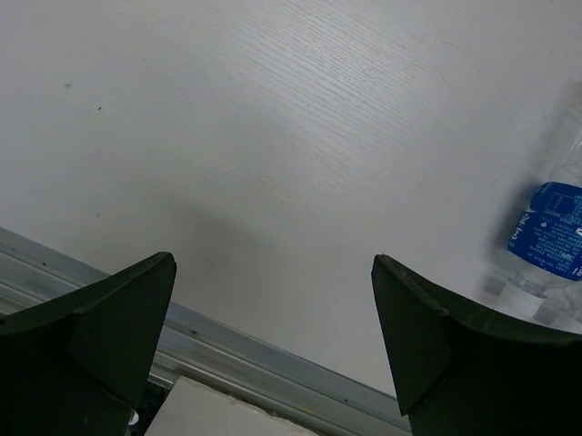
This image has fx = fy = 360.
Along the tool axis, the bottle at (544, 247) sits beyond the tool tip by 0.091 m.
The lateral correction needed for the bottle at (544, 247) is to the right.
